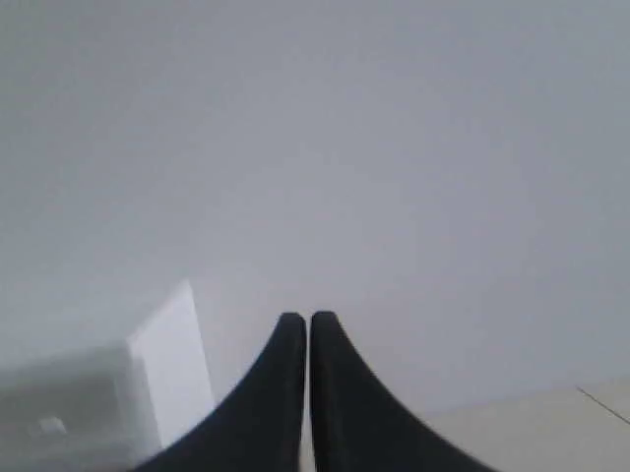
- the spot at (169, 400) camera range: 49.0 cm
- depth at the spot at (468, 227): 67.3 cm
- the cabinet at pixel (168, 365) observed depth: 50.8 cm
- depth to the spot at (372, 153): 65.8 cm
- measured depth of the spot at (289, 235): 66.7 cm
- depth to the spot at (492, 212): 67.2 cm
